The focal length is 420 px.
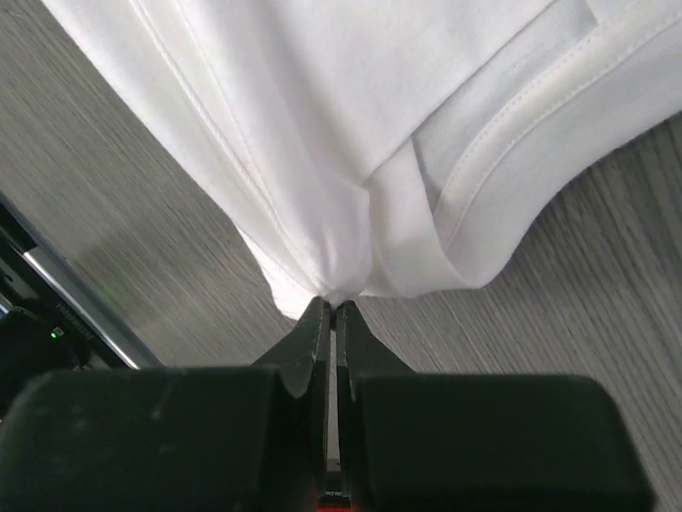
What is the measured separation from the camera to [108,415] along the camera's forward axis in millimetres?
33

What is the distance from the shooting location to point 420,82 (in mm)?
119

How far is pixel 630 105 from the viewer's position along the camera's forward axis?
10.3 centimetres

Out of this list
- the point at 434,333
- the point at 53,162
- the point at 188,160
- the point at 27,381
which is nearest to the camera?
the point at 188,160

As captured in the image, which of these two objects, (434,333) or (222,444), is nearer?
(222,444)

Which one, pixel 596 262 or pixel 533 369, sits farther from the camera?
pixel 533 369

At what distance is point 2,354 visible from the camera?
27.2 centimetres

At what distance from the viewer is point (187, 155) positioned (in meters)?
0.153

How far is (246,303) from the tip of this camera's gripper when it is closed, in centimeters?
8.2

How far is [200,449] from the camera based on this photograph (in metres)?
0.031

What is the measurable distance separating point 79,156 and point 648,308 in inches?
9.76

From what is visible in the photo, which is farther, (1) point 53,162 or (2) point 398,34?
(1) point 53,162

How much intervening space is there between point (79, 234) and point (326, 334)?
0.209m

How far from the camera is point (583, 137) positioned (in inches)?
4.30

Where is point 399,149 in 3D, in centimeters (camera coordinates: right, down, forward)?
(1.8, -3.3, 13.1)

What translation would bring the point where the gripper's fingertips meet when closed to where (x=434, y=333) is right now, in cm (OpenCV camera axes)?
(4.1, 1.5, 2.6)

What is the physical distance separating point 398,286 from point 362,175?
39 mm

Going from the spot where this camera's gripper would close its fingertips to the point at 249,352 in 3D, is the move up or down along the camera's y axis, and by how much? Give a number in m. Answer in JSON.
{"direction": "down", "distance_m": 0.038}

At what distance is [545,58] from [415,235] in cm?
5.9

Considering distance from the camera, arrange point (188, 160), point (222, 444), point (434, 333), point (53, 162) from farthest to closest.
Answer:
point (53, 162) → point (434, 333) → point (188, 160) → point (222, 444)

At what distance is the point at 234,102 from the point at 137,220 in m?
0.113

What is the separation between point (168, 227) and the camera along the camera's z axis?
0.680 feet

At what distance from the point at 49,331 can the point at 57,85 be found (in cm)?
19.2

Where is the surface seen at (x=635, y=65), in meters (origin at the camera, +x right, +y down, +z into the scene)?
(0.069, -0.045, 0.098)

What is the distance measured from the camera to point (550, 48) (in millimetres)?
104

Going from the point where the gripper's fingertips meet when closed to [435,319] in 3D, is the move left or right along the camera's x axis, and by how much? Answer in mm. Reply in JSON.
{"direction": "right", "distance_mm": 41}

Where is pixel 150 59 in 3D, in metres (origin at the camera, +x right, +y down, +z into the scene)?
(-0.066, -0.067, 0.142)
